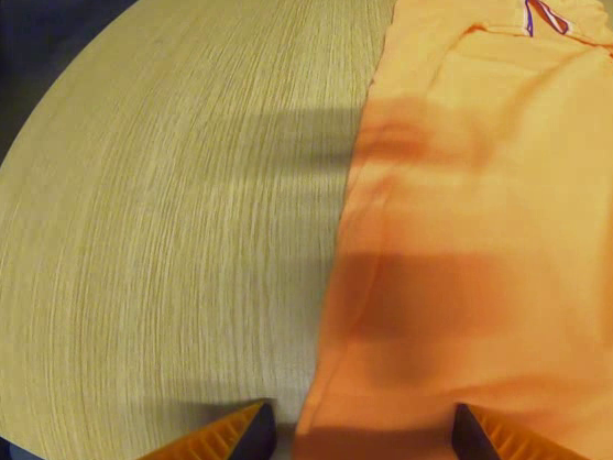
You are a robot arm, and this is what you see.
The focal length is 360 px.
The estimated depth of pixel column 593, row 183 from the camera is 14.7 cm.
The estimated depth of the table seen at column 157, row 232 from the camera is 18.1 cm.
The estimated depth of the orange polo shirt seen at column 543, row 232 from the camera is 14.2 cm.
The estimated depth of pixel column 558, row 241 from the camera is 13.9 cm.
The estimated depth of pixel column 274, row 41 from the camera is 24.5 cm.
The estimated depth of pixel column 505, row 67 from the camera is 19.5 cm.
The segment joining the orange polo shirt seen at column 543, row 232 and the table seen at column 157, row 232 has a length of 19.8 cm.
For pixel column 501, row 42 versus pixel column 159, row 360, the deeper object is pixel column 501, row 42.
